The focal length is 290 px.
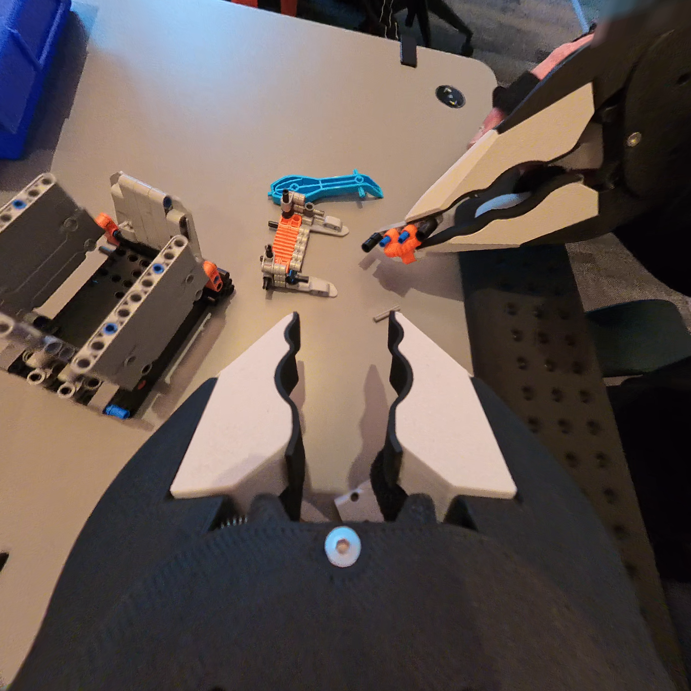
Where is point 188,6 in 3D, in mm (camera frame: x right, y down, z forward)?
(-157, -340, 291)

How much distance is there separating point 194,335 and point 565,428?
26.0cm

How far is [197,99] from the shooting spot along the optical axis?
25.7cm

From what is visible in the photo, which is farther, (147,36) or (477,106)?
(477,106)

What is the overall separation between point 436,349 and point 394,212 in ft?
0.634

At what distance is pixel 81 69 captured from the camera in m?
0.245

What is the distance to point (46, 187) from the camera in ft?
0.436

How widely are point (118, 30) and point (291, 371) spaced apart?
0.387 metres

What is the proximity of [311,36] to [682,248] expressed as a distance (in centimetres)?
41.2

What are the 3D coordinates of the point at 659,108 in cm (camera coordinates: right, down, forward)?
(14.6, -11.0, 13.5)

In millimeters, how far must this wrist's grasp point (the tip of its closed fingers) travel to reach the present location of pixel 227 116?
239

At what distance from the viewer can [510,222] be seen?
0.578ft

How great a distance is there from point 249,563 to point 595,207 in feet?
0.749

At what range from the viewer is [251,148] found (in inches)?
9.88

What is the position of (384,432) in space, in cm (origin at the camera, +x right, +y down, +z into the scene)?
(2.7, 5.9, 19.7)

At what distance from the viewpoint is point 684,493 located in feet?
0.658

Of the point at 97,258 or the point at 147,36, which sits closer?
the point at 97,258

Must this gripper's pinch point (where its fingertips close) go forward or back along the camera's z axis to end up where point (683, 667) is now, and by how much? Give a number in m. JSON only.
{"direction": "forward", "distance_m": 0.029}

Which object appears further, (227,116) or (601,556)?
(227,116)

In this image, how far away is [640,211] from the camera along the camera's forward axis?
0.537 ft

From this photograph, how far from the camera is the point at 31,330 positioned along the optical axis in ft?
0.370

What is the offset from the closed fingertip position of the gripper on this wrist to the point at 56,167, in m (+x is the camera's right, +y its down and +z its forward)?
(-0.214, -0.116, 0.062)

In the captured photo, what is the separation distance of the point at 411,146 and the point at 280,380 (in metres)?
0.297

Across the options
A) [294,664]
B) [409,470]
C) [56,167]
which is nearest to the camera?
[294,664]

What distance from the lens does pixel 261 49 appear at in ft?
0.953

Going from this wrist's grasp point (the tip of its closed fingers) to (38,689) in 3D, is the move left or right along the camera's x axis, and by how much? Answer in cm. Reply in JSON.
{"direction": "left", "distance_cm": 4.1}

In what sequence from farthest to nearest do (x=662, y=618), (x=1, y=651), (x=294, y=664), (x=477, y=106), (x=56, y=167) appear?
(x=477, y=106) → (x=56, y=167) → (x=662, y=618) → (x=1, y=651) → (x=294, y=664)
